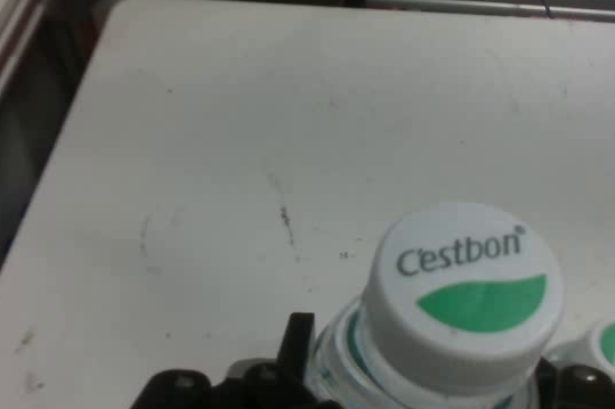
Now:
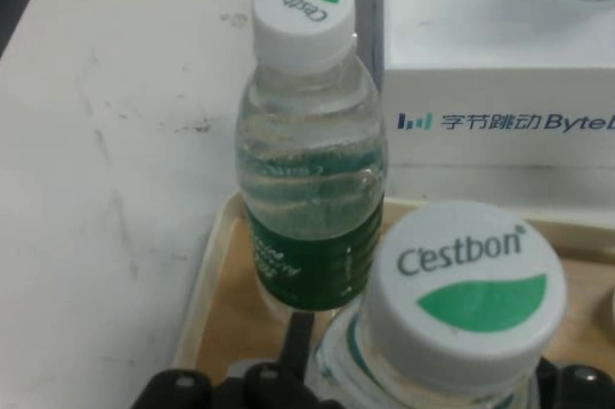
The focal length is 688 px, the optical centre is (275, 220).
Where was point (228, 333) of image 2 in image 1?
out of view
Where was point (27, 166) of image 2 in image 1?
out of view
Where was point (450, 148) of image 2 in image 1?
out of view
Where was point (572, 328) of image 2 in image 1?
out of view
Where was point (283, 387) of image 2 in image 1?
on the gripper
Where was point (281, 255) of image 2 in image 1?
out of view
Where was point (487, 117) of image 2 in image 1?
out of view
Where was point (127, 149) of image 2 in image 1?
out of view
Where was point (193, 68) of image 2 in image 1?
out of view
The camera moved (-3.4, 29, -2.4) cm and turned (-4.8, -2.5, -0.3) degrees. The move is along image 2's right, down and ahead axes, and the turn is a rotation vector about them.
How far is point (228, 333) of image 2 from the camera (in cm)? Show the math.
Match in image 1: out of view, so can't triangulate
Depth ≈ 35.3 cm
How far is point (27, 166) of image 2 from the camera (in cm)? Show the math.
Match in image 1: out of view, so can't triangulate
Depth ≈ 42.2 cm
